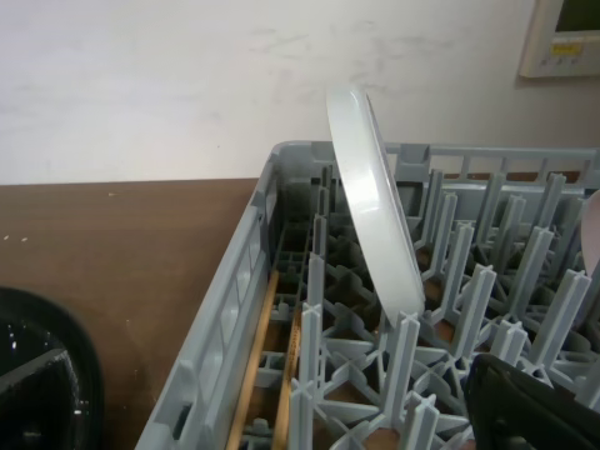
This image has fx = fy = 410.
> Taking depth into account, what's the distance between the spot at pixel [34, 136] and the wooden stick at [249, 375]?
about 522 mm
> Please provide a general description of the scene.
A grey plastic dish rack with rows of upright pegs stands on a brown surface against a pale wall. A white dish stands on edge among the pegs, and two thin wooden sticks lie along the left side of the rack. Dark, rounded shapes are partly visible at the lower edges of the image, and part of a pale device with a yellow label appears at the upper right.
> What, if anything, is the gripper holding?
Nothing visible.
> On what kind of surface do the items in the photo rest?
A dark brown tabletop.
